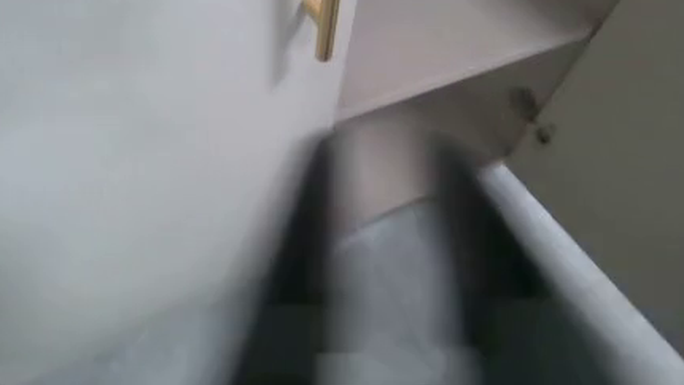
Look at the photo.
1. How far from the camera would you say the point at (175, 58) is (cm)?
30.4 cm
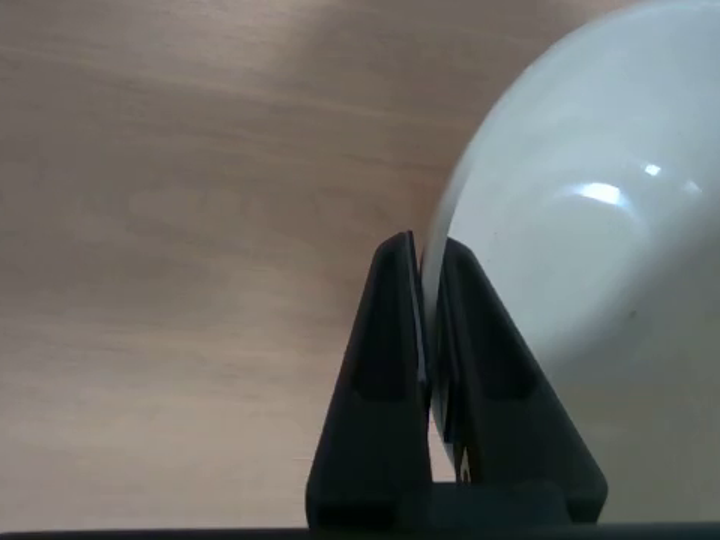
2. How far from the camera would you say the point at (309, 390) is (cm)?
17.3 cm
